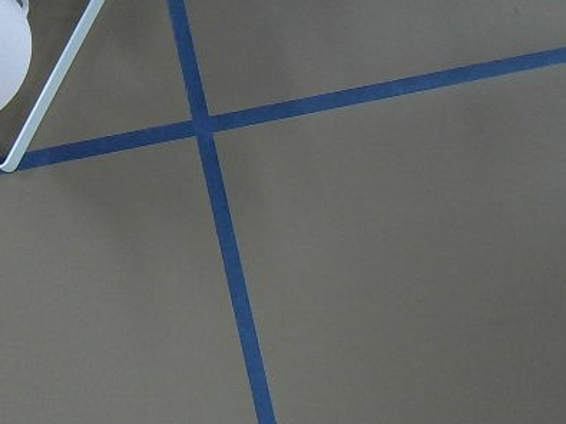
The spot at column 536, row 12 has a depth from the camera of 41.3 cm.
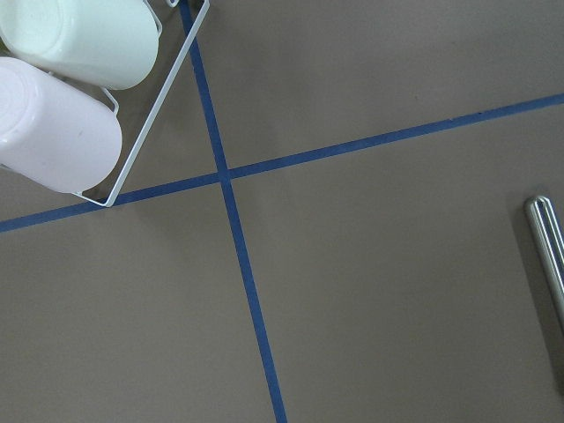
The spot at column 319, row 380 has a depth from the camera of 38.6 cm.
